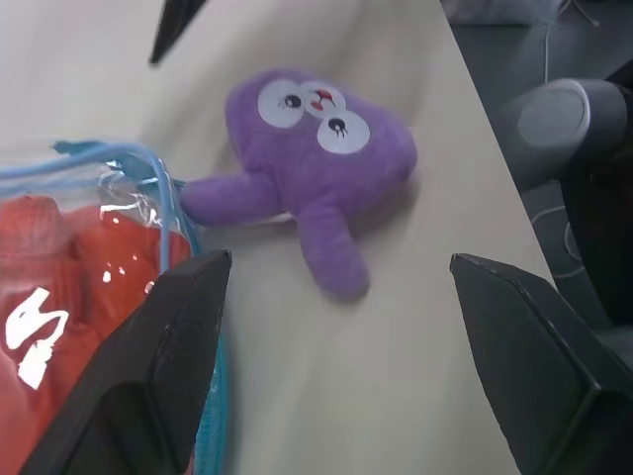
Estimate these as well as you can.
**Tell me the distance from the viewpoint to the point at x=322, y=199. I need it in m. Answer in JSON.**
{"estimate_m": 0.179}

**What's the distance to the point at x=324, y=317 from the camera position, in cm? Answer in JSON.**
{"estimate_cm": 18.3}

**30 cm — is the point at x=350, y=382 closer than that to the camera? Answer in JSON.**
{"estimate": true}

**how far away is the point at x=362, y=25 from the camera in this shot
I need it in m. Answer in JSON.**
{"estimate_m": 0.259}

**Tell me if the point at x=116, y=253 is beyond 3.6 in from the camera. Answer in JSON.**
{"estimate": true}

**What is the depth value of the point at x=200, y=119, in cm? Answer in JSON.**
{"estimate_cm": 23.3}

